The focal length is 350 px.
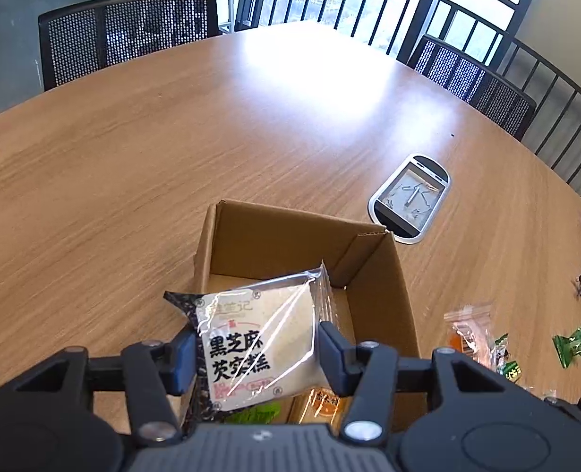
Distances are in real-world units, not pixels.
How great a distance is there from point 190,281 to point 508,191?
0.638 meters

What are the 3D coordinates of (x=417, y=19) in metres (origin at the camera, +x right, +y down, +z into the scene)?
(0.683, -1.122, 1.493)

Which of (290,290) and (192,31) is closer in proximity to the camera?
(290,290)

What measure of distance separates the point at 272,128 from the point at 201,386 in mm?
456

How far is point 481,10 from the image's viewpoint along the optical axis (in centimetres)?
134.5

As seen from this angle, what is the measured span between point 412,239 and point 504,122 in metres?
0.821

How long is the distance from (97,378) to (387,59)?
106.2cm

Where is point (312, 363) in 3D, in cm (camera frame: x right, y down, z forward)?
(1.0, 5.4, 14.2)

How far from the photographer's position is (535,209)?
2.016ft

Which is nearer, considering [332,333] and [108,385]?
[108,385]

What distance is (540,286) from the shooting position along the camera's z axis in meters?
0.468

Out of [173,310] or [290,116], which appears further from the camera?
[290,116]

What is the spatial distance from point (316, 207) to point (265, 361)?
1.033 feet

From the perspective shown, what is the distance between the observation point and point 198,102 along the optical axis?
52.9cm

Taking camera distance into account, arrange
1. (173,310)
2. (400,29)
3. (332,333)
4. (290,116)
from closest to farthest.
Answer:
(332,333) < (173,310) < (290,116) < (400,29)

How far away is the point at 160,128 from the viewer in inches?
18.28

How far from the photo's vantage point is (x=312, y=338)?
14.6 centimetres

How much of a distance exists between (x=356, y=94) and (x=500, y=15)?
54.77 inches

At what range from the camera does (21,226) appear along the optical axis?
0.307 meters

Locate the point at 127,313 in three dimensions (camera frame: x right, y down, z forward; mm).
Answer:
(-146, 70, 287)

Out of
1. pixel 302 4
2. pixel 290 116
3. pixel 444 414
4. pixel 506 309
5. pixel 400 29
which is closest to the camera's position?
pixel 444 414

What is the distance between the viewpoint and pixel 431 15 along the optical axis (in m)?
1.442

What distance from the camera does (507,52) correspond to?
50.11 inches
